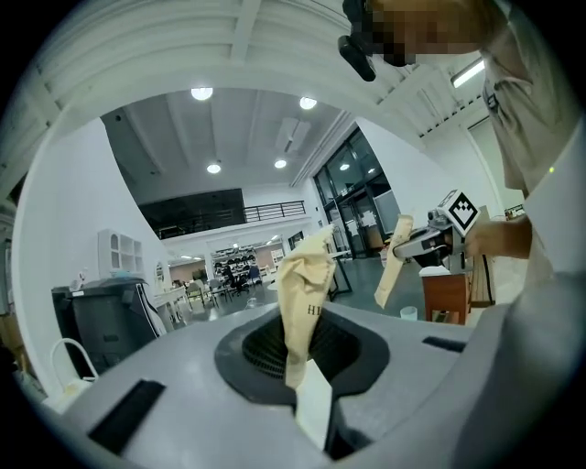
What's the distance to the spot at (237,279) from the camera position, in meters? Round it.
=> 5.40 m
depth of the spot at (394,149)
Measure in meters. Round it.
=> 2.97 m
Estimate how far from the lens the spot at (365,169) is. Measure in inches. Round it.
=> 175 in
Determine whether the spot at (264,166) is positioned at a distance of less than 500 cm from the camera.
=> no
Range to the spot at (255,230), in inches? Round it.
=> 249 in
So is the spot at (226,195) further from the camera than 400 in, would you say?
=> no
